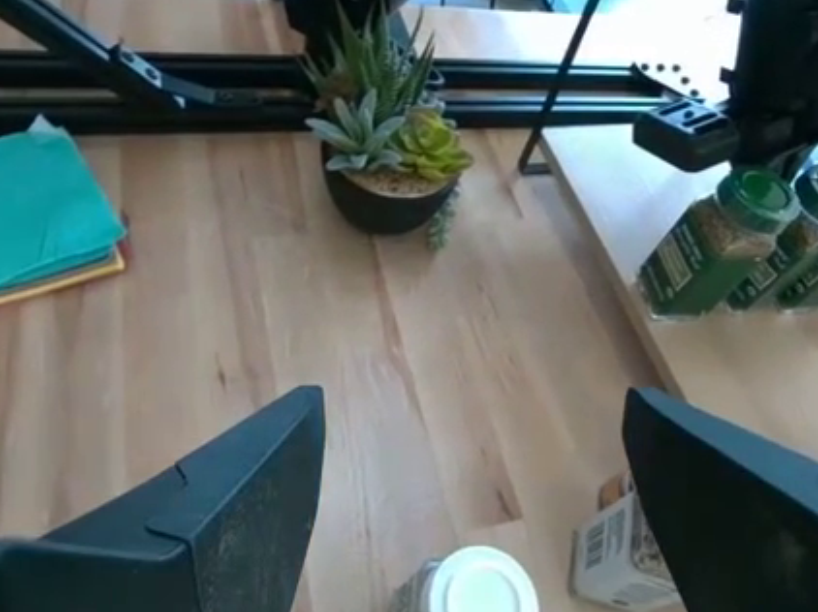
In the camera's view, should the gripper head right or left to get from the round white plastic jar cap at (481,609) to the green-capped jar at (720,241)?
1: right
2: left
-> 1: right
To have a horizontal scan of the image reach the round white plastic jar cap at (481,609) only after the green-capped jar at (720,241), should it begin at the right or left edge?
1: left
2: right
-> 2: right
